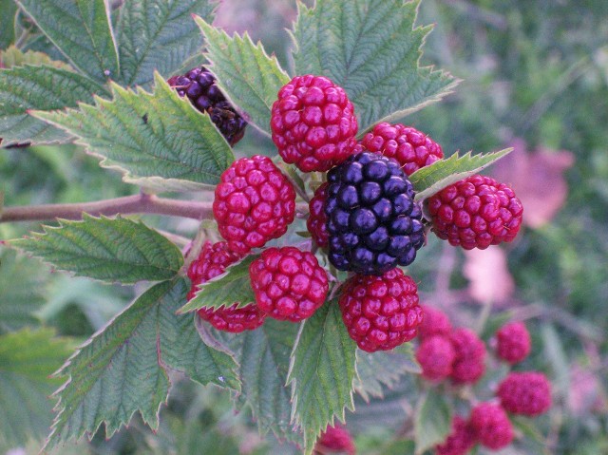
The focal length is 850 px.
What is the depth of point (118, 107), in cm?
17.7
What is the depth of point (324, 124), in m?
0.167
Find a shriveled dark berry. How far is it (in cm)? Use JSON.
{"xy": [210, 102], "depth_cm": 19.6}
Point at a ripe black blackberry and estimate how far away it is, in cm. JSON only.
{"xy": [371, 216], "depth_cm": 16.4}
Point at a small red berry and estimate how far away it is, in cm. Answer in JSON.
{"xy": [253, 203], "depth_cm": 16.5}
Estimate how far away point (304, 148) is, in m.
0.168
